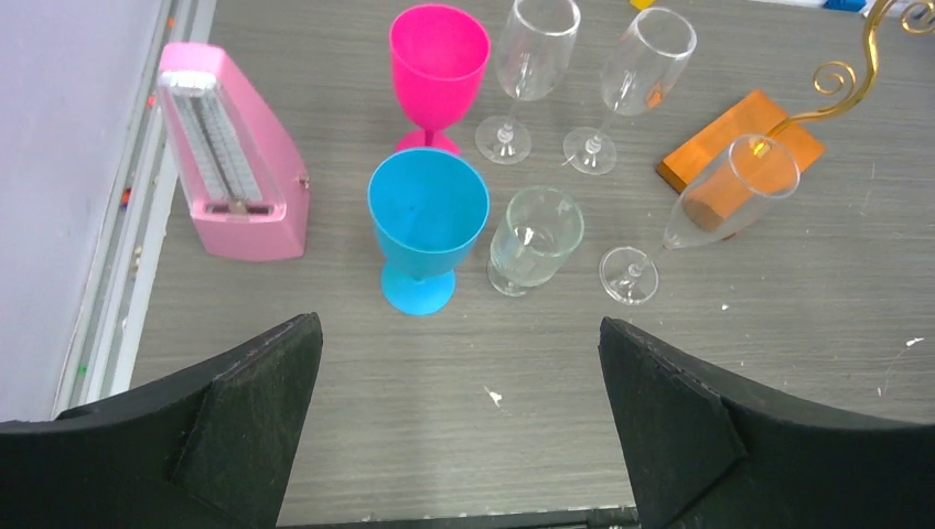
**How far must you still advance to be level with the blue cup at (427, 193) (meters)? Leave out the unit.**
0.21

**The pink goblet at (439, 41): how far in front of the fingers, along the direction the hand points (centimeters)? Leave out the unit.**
35

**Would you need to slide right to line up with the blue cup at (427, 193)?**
no

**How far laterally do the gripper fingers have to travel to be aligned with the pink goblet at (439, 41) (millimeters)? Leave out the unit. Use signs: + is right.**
-21

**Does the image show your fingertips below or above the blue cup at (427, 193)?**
below

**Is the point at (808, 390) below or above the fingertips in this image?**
below

